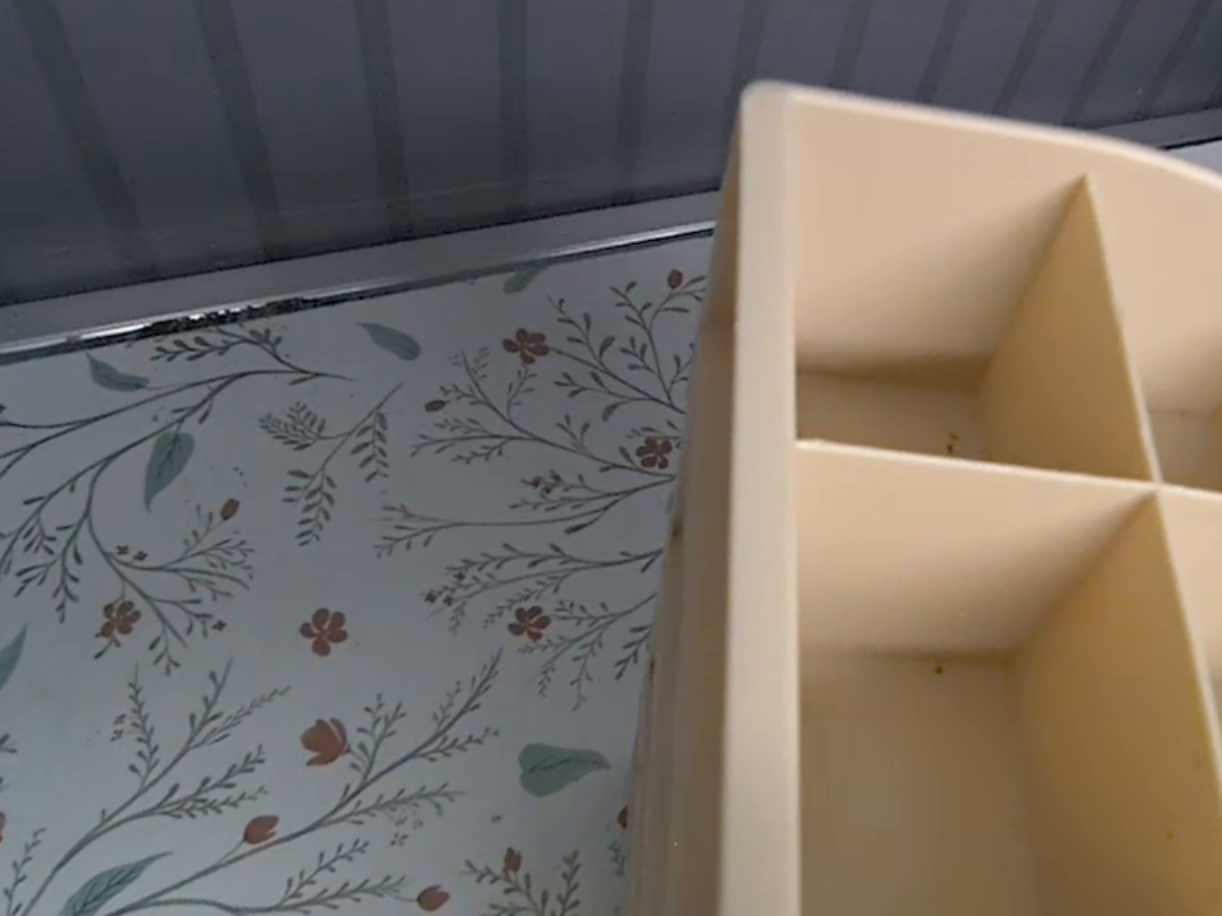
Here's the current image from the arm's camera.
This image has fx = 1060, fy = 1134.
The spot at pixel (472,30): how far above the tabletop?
about 8.5 centimetres
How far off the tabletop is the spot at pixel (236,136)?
about 4.7 centimetres
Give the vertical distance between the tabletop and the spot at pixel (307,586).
about 0.0 centimetres
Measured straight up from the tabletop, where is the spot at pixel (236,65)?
about 8.0 centimetres
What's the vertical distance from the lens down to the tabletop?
about 38.1 centimetres
